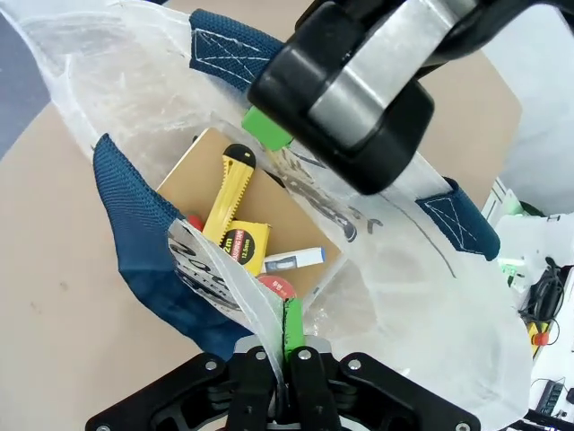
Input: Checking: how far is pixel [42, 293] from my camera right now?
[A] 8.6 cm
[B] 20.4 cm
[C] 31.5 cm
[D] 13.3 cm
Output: [C]
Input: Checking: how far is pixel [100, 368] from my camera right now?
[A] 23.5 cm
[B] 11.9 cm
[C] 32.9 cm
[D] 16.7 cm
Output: [C]
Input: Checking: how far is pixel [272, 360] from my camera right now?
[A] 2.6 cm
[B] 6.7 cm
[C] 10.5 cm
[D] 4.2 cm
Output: [C]
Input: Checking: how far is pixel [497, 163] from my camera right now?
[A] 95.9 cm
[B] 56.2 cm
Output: [B]
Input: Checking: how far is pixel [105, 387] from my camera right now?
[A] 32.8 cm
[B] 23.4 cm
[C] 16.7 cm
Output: [A]
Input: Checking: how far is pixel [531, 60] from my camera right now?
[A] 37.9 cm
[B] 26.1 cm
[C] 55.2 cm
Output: [C]
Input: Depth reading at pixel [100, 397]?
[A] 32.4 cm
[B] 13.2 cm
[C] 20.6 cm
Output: [A]
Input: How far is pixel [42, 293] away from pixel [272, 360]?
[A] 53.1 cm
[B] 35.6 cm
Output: [B]
